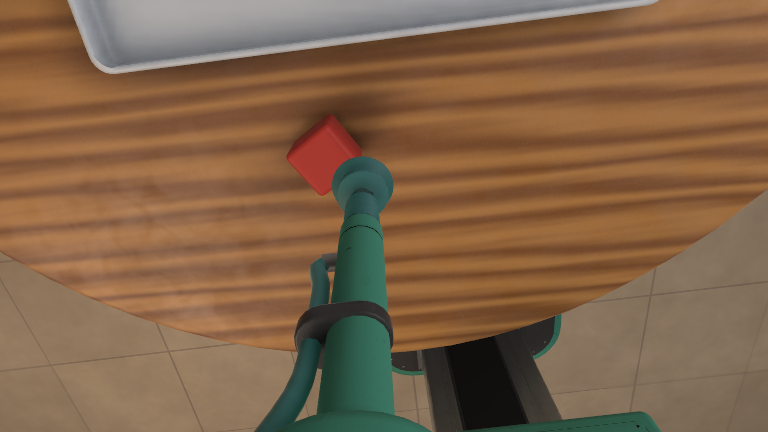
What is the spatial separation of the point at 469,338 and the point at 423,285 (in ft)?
0.327

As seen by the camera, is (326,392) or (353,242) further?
(353,242)

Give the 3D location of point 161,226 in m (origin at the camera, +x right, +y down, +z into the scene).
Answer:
(-0.234, 0.011, 0.454)

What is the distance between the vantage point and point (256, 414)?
1573 mm

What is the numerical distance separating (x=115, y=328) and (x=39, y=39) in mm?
1271

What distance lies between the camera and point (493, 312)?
517mm

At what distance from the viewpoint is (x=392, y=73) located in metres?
0.397

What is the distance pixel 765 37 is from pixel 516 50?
0.229 m

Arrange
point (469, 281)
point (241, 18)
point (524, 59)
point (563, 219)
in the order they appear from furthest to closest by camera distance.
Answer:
point (469, 281), point (563, 219), point (524, 59), point (241, 18)

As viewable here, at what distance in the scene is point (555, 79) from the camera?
0.404 metres

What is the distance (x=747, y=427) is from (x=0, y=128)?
2389 mm

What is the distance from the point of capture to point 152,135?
1.356 ft

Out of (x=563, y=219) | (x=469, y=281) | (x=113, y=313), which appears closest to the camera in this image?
(x=563, y=219)

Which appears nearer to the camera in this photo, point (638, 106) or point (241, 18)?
point (241, 18)

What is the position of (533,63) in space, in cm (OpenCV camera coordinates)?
(13.8, -14.1, 39.7)

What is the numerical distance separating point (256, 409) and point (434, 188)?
143.0 cm

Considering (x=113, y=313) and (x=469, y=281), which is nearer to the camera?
(x=469, y=281)

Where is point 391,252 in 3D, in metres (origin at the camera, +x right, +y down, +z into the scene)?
(0.008, 0.040, 0.477)

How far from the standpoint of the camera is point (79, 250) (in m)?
0.463

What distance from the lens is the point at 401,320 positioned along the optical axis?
517mm

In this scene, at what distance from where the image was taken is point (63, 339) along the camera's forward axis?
1.401 m

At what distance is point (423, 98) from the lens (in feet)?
1.336

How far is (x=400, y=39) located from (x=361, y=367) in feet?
1.129
